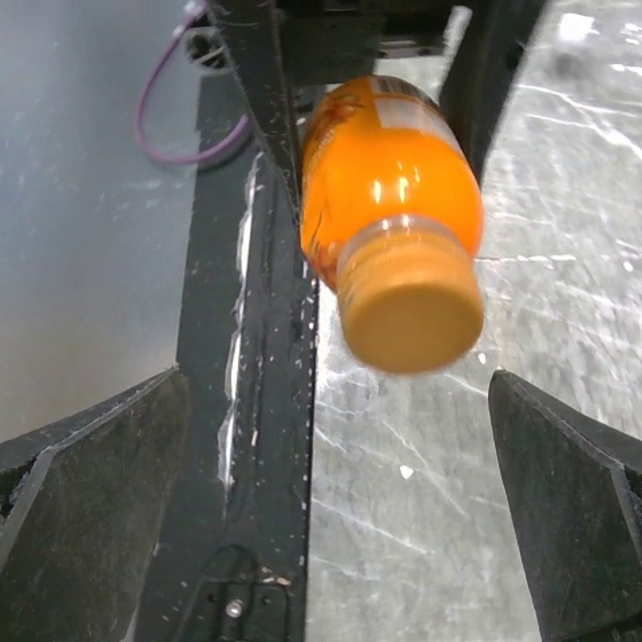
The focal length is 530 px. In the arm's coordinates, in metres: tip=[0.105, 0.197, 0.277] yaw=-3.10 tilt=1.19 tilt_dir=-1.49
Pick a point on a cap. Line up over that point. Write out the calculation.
Cap: at (409, 300)
Spot straight below the gripper: (388, 448)
Gap right in the picture ≈ 0.022 m
Gap up in the picture ≈ 0.017 m
Picture right, in the arm's axes = (cos(yaw), sin(yaw)) = (cos(-3.10), sin(-3.10)) = (-0.999, -0.042)
Picture up, in the arm's axes = (-sin(yaw), cos(yaw)) = (0.042, -0.999)
Move = gap right × picture right + gap up × picture up = 0.022 × (-0.999, -0.042) + 0.017 × (0.042, -0.999) = (-0.021, -0.018) m
Goal = tip + move = (0.105, 0.197) + (-0.021, -0.018) = (0.084, 0.179) m
Length of the move = √((-0.021)² + (-0.018)²) = 0.028 m
Lined up already (within 0.02 m)? 0.028 ≥ 0.02, so no
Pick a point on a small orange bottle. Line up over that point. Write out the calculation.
Small orange bottle: at (392, 206)
Spot straight below the gripper: (388, 448)
Gap right in the picture ≈ 0.017 m
Gap up in the picture ≈ 0.049 m
Picture right, in the arm's axes = (cos(yaw), sin(yaw)) = (cos(-3.10), sin(-3.10)) = (-0.999, -0.042)
Picture up, in the arm's axes = (-sin(yaw), cos(yaw)) = (0.042, -0.999)
Move = gap right × picture right + gap up × picture up = 0.017 × (-0.999, -0.042) + 0.049 × (0.042, -0.999) = (-0.015, -0.050) m
Goal = tip + move = (0.105, 0.197) + (-0.015, -0.050) = (0.090, 0.147) m
Length of the move = √((-0.015)² + (-0.050)²) = 0.052 m
Lined up already (within 0.02 m)? 0.052 ≥ 0.02, so no
